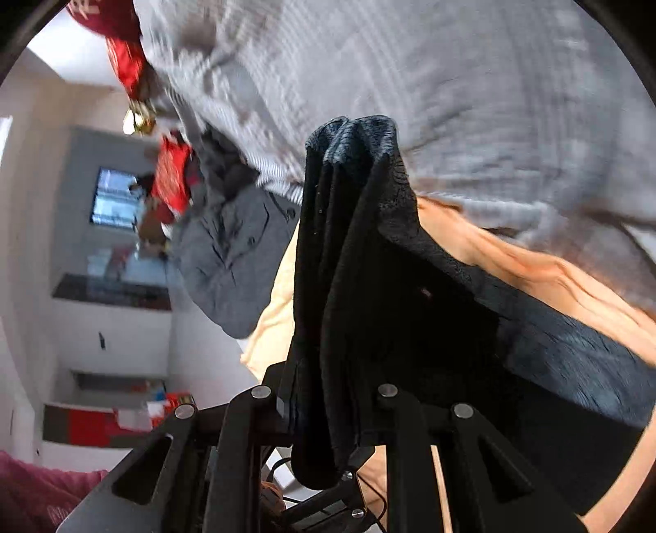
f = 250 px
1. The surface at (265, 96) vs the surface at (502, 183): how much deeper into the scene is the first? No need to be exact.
5 inches
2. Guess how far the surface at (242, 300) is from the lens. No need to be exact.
25 inches
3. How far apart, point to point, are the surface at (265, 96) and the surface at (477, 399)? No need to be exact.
20 inches
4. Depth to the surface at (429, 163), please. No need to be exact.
9 inches
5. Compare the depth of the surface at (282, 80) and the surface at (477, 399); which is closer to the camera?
The surface at (477, 399)
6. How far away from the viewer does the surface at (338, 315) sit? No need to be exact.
3 inches
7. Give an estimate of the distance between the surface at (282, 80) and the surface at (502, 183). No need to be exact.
12 inches
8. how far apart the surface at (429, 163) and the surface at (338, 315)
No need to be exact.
9 inches
